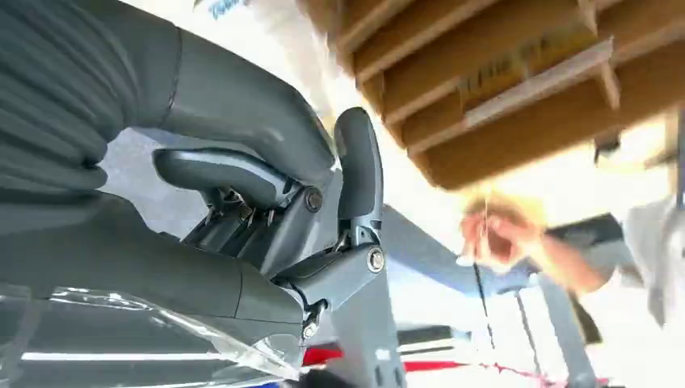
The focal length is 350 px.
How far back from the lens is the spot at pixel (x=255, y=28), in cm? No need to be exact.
24 centimetres
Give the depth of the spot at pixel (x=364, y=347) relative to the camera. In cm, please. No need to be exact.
103 centimetres
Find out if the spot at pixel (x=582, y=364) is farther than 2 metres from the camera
yes
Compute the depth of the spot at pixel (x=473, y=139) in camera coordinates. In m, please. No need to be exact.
0.22 metres
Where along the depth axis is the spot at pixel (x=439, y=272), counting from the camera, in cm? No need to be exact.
300 centimetres
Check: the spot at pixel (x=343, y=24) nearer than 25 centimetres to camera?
yes
